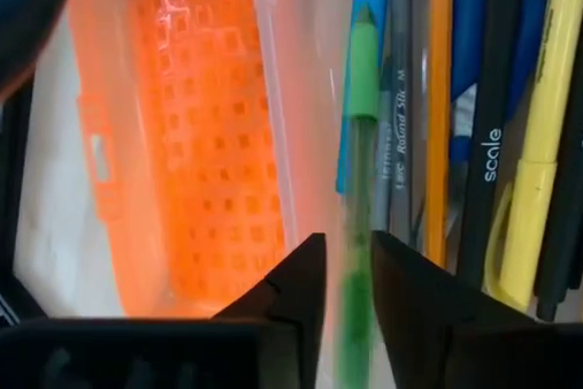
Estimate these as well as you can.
Which direction, right or left as seen in the image, should the green pen @ (361, 140) be nudged to get it farther from the black pen @ (578, 129)? left
Were the black pen @ (578, 129) and the green pen @ (361, 140) swapped, would the camera then see the black pen @ (578, 129) to the right or left of the green pen @ (361, 140)? left
